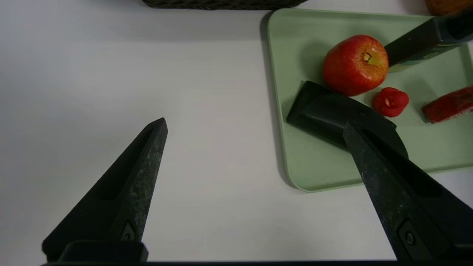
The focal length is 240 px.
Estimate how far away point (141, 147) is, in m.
0.099
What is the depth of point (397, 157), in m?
0.092
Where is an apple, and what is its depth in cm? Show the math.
Location: (355, 63)
Opposite edges: (343, 41), (367, 90)
Apparent span = √((367 - 343)² + (90 - 41)²) = 55 px
Physical span ≈ 7.1 cm
Distance from the camera = focal length · physical span / apparent span = 240 · 7.1 / 55 = 31.0 cm
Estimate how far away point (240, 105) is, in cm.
32.4
